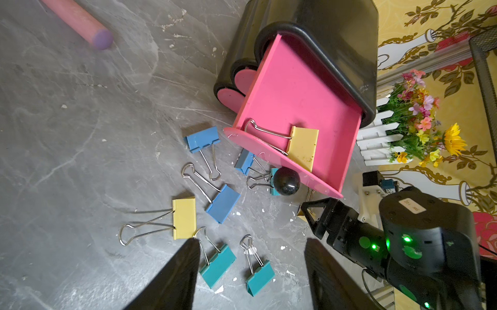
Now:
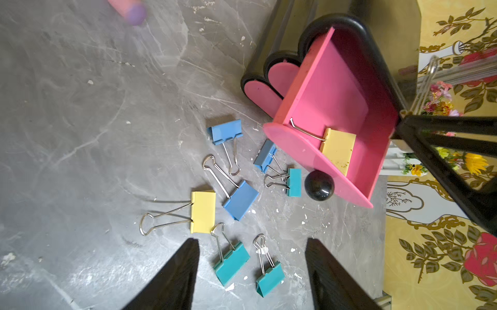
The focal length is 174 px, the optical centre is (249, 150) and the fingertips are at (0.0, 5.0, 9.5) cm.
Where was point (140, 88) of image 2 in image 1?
[114, 107]
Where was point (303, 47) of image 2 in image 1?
[259, 53]
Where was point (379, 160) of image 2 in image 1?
[347, 151]
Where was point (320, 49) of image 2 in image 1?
[268, 55]
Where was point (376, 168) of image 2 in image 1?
[345, 159]
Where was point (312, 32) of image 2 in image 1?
[262, 39]
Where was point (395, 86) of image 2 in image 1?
[349, 82]
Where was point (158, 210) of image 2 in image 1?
[139, 221]
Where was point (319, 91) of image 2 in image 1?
[279, 93]
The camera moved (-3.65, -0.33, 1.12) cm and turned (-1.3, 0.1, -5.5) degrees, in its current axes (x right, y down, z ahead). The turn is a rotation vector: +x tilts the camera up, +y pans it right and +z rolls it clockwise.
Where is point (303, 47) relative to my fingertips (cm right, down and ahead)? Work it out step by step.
Same point in image 1: (259, 53)
Lens distortion: small
Without the rotation = (259, 53) rotated by (1.3, -0.1, 5.5) degrees = (268, 49)
Parallax in x = 268 - 303 = -35 px
Pixels from centre = 268 - 249 = 19 px
Depth = (focal length × move right - pixels from centre × move ahead) / parallax = (174 × (-3.65) - 19 × 1.12) / (-35) = (-635.1 - 21.28) / (-35) = -656.38 / (-35) = 18.8 cm
Right of the camera ≈ 5.8 cm
Down from the camera ≈ -10.6 cm
Offset = (right, down, depth) - fingertips = (5.8, -10.6, 18.8) - (0.0, 5.0, 9.5) = (5.8, -15.6, 9.3) cm
Would closing now pinch that exact spot? no
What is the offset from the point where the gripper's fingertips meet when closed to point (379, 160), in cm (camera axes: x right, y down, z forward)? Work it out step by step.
Same point in image 1: (347, 151)
Lens distortion: small
Without the rotation = (347, 151) rotated by (1.3, -0.1, 5.5) degrees = (346, 156)
Parallax in x = 346 - 379 = -33 px
Pixels from centre = 346 - 249 = 97 px
Depth = (focal length × move right - pixels from centre × move ahead) / parallax = (174 × (-3.65) - 97 × 1.12) / (-33) = (-635.1 - 108.64) / (-33) = -743.74 / (-33) = 22.5 cm
Right of the camera = (x - centre x) × depth / focal length = (379 - 249) × 22.5 / 174 = 16.8 cm
Down from the camera = (y - centre y) × depth / focal length = (160 - 150) × 22.5 / 174 = 1.3 cm
Offset = (right, down, depth) - fingertips = (16.8, 1.3, 22.5) - (0.0, 5.0, 9.5) = (16.8, -3.7, 13.0) cm
Would closing now pinch that exact spot? no
